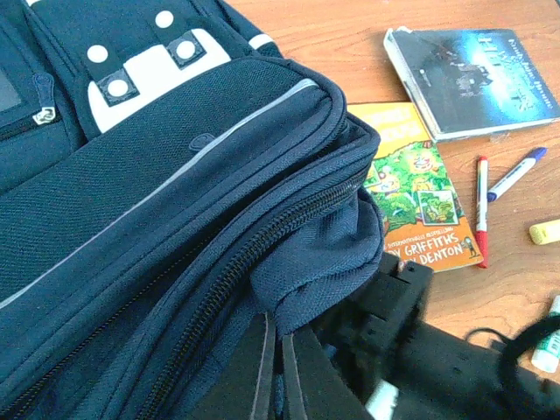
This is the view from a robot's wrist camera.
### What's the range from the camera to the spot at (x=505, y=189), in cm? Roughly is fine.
Roughly 41 centimetres from the viewpoint.

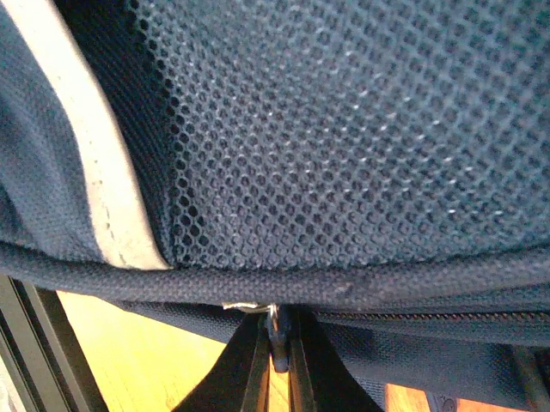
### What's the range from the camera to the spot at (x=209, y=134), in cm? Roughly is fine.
Roughly 7 centimetres from the viewpoint.

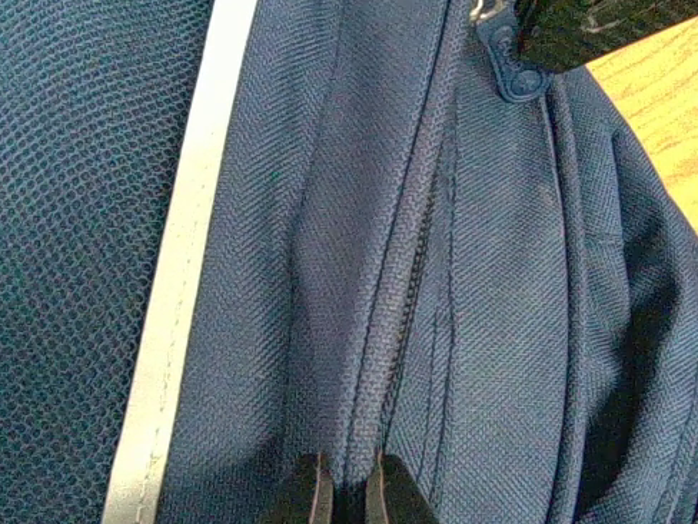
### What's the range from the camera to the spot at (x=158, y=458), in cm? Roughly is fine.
Roughly 10 centimetres from the viewpoint.

